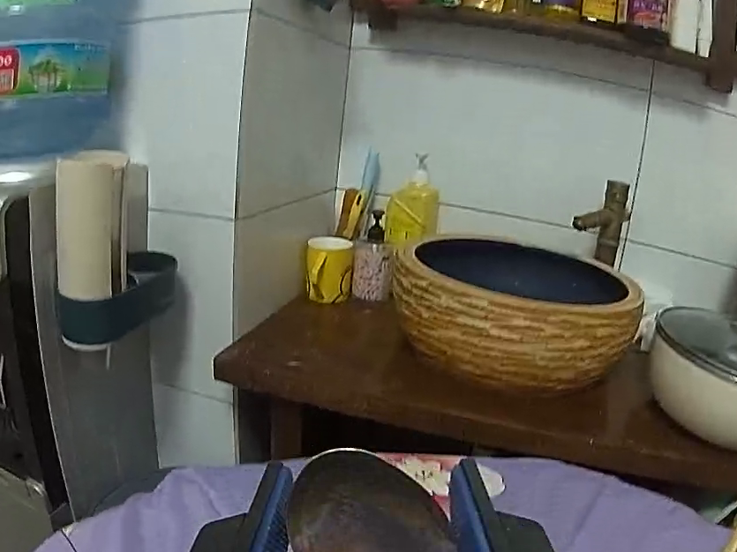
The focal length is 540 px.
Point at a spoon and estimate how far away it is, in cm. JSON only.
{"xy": [368, 534], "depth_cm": 11.3}
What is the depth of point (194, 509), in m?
0.43
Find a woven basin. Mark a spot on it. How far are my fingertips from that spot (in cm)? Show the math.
Where the fingertips would meet: pixel (373, 476), depth ≈ 13.1 cm
Woven basin: pixel (506, 316), depth ≈ 63.8 cm
Forward = object depth − fingertip depth = 63.8 − 13.1 = 50.7 cm
Right of the fingertips ≈ 15.9 cm
Down from the fingertips ≈ -5.8 cm
Total distance = √(forward² + right² + down²) = √(50.7² + 15.9² + (-5.8)²) = 53.5 cm
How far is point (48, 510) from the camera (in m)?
0.65
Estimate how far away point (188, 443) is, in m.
0.91
